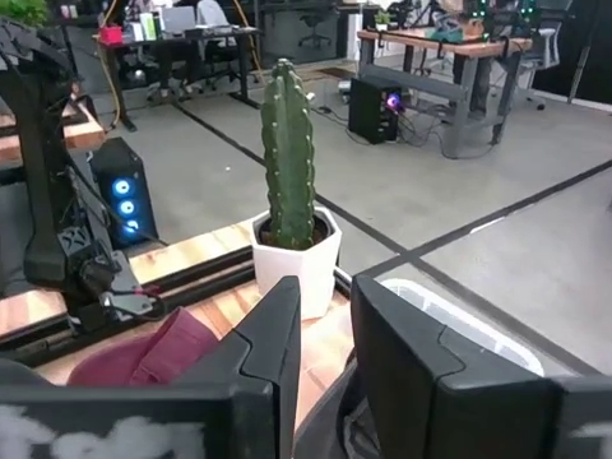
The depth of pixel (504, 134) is 153 in.
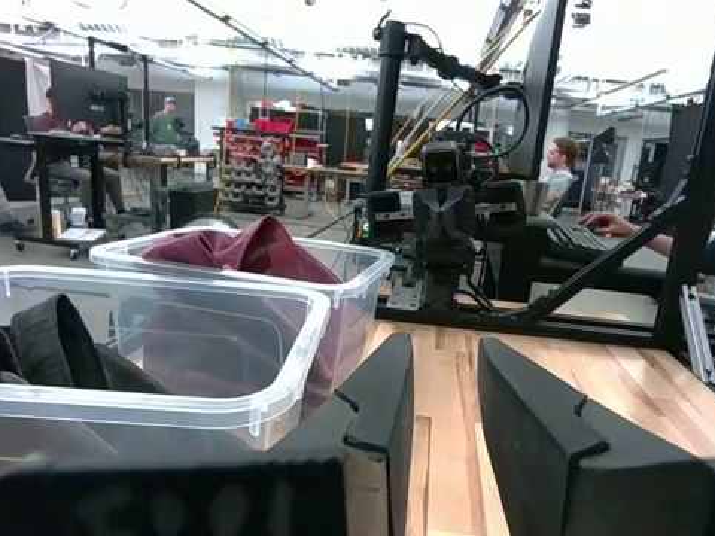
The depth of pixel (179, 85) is 195 in.
